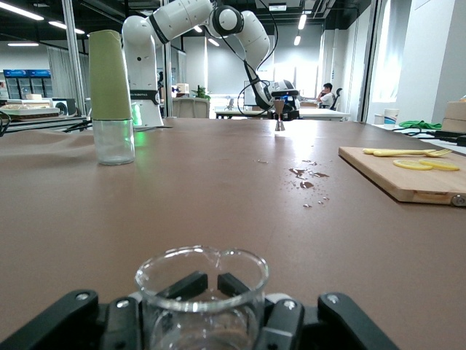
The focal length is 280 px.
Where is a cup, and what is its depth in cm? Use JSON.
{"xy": [202, 292], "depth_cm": 14.2}
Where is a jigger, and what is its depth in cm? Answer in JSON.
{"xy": [279, 103], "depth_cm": 97.7}
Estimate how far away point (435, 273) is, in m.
0.21
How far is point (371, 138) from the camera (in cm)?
93.9
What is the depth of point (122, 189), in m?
0.39
